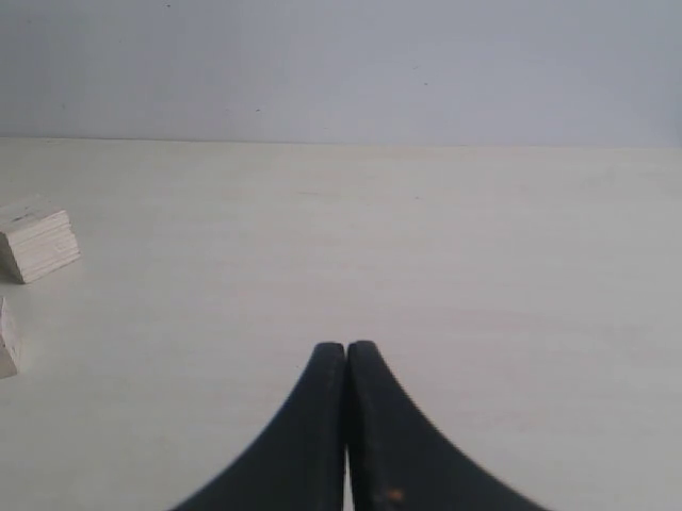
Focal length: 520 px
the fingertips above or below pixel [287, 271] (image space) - below
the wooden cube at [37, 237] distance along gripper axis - 30 centimeters
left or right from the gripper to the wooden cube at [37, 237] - left
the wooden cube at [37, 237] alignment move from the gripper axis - 24 centimeters left, 8 centimeters down
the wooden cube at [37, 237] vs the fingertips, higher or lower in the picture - higher
